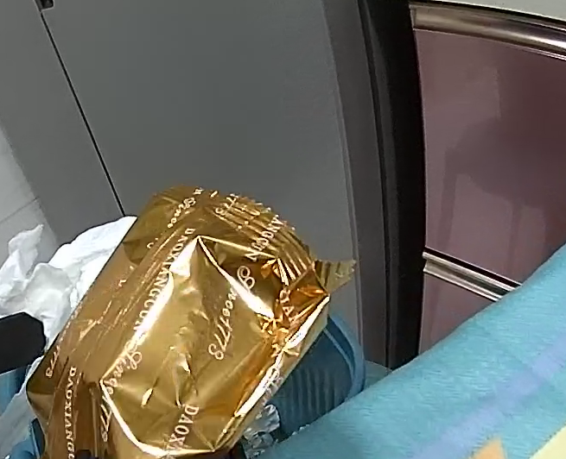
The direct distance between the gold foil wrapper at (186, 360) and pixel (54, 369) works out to 41 mm.
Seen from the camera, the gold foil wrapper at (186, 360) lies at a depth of 112 mm.
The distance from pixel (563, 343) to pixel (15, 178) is 1286 mm.
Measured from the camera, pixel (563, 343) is 191 mm away.
